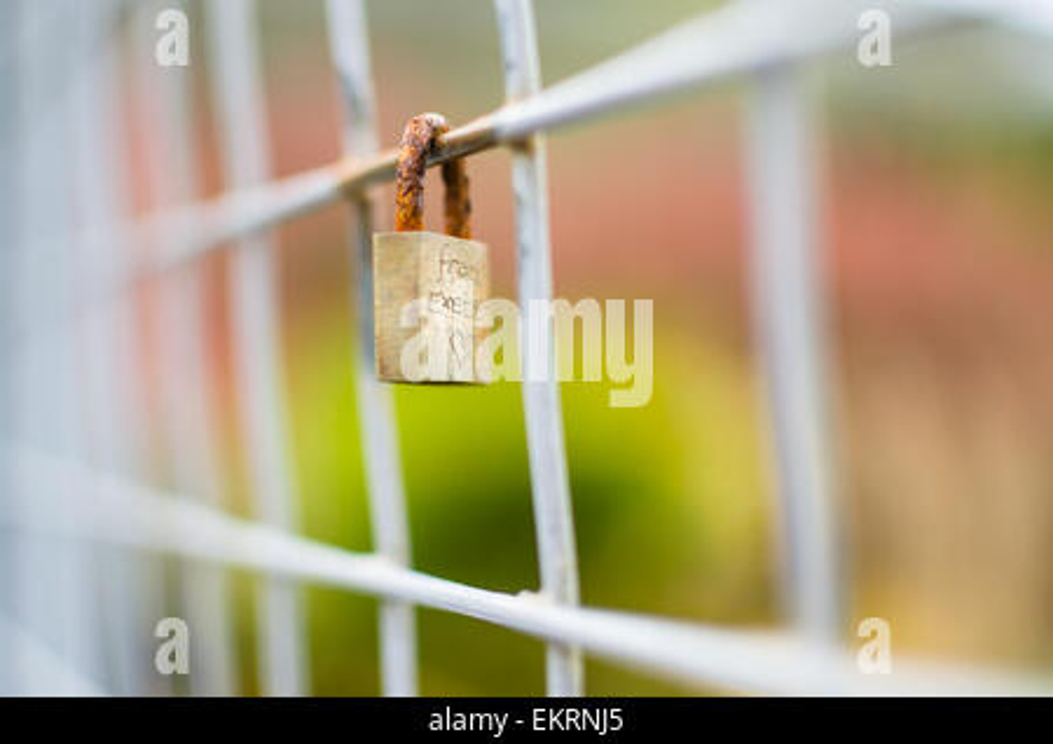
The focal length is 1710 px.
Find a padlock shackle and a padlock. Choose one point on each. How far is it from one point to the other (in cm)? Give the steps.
Padlock shackle: pixel (413, 178), depth ≈ 33.7 cm
Padlock: pixel (429, 274), depth ≈ 32.0 cm
Gap in the image plane ≈ 2.0 cm
Depth gap = 33.7 - 32.0 = 1.7 cm
Total distance = √(gap in the image plane² + depth gap²) = √(2.0² + 1.7²) = 2.6 cm
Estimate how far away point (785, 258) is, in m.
0.268
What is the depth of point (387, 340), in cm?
32.1
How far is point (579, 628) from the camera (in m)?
0.329
